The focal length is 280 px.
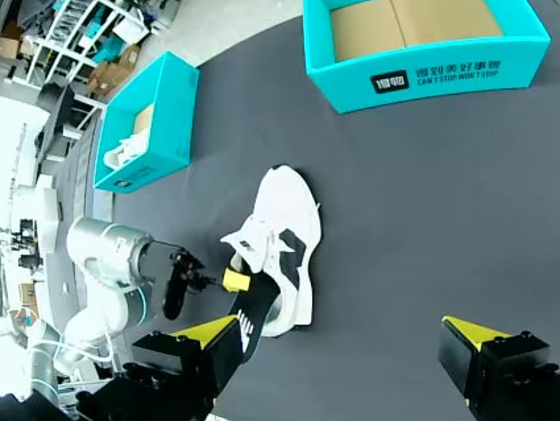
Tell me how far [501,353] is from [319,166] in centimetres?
46.0

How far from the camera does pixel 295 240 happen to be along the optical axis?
0.45m

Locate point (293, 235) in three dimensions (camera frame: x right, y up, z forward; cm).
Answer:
(2.1, -4.0, 44.8)

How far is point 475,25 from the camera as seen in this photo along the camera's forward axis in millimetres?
354

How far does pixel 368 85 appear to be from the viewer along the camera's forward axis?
38.6 cm

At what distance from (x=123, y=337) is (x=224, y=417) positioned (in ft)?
1.75

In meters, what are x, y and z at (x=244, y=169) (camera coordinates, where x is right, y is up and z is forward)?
(-0.077, 0.086, 0.583)

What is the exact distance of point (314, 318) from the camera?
0.47m

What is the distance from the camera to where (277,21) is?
66.43 inches

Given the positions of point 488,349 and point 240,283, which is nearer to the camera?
point 488,349

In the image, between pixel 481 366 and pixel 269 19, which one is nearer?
pixel 481 366

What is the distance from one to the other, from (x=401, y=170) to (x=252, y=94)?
38.3cm

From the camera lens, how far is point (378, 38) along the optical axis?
45.5 cm

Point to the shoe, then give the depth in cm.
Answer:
[280, 230], 43.9 cm

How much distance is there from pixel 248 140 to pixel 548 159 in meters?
0.58

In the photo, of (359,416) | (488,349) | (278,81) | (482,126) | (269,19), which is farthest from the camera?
(269,19)

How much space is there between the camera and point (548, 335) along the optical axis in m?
0.25

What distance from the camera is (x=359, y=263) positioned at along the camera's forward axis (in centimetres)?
43.7
